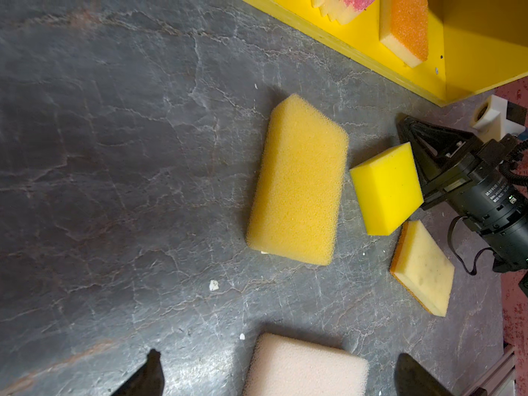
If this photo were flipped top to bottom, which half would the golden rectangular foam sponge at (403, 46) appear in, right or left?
right

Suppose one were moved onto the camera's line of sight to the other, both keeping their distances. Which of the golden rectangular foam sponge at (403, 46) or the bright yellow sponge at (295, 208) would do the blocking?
the bright yellow sponge

